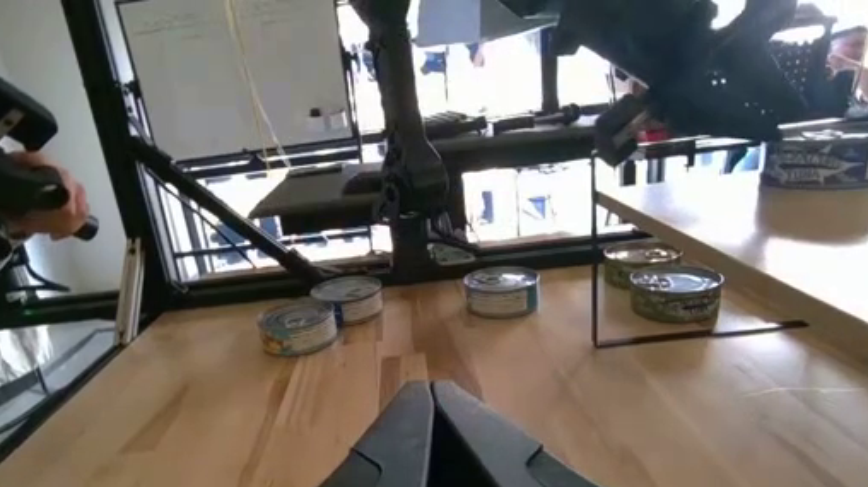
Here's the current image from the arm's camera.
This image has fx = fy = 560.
Say whether the blue-labelled tin at (841,156) is less than 200 millimetres from the pincer tips.

No.

